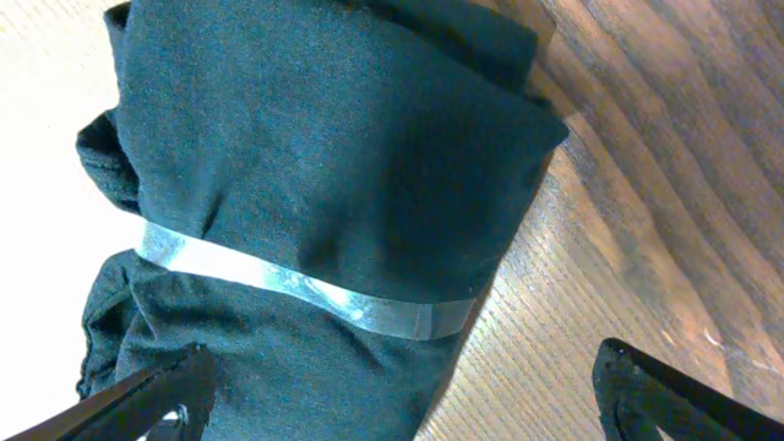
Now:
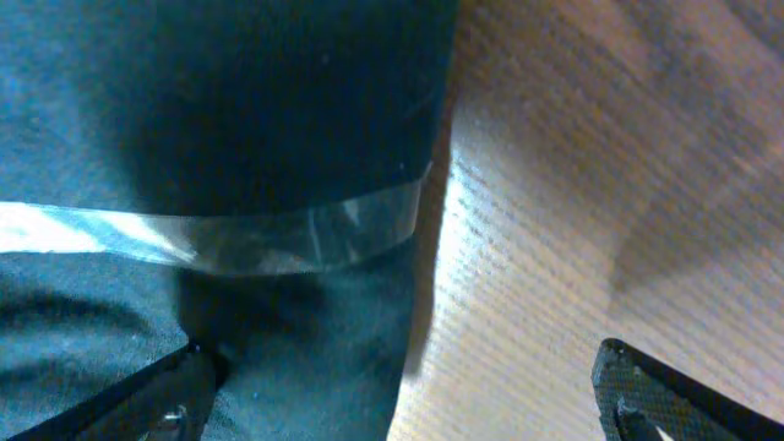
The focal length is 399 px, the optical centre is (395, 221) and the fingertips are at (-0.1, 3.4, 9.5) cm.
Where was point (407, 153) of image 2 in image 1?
[475, 282]
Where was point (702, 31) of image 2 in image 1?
[652, 257]
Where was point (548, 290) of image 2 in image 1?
[533, 388]
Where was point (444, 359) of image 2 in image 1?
[447, 422]
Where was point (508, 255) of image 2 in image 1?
[513, 356]
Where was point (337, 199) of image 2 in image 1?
[438, 300]
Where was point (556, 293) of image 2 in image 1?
[539, 391]
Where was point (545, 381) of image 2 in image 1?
out of view
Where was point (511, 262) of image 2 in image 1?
[513, 361]
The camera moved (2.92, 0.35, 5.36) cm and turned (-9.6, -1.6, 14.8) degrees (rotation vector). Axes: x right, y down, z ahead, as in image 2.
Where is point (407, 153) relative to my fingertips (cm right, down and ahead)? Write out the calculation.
Match in image 1: (475, 282)
Lens distortion: small
With the camera's turn undone = (475, 282) rotated by (9.6, 1.6, -14.8) degrees = (490, 192)
Parallax in x = 490 - 407 = 83 px
Pixels from centre = 490 - 395 = 95 px
Depth = (focal length × move right - pixels from centre × move ahead) / parallax = (399 × 2.92 - 95 × 5.36) / 83 = (1165.08 - 509.2) / 83 = 655.88 / 83 = 7.9 cm
Right of the camera = (x - centre x) × depth / focal length = (407 - 395) × 7.9 / 399 = 0.2 cm
Down from the camera = (y - centre y) × depth / focal length = (153 - 221) × 7.9 / 399 = -1.3 cm
From the fingertips = (right, down, depth) - fingertips = (0.2, -1.3, 7.9) - (-0.1, 3.4, 9.5) = (0.3, -4.7, -1.6) cm
Between the fingers? no
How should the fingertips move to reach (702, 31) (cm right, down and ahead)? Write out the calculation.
Match in image 1: (652, 257)
Lens distortion: small
With the camera's turn undone = (652, 257) rotated by (9.6, 1.6, -14.8) degrees = (663, 120)
Parallax in y = 120 - 31 = 89 px
Pixels from centre = 120 - 221 = -101 px
Depth = (focal length × move down - pixels from centre × move ahead) / parallax = (399 × 0.35 - (-101) × 5.36) / 89 = (139.65 - (-541.36)) / 89 = 681.01 / 89 = 7.7 cm
Right of the camera = (x - centre x) × depth / focal length = (702 - 395) × 7.7 / 399 = 5.9 cm
Down from the camera = (y - centre y) × depth / focal length = (31 - 221) × 7.7 / 399 = -3.7 cm
From the fingertips = (right, down, depth) - fingertips = (5.9, -3.7, 7.7) - (-0.1, 3.4, 9.5) = (6.0, -7.1, -1.8) cm
Between the fingers? no
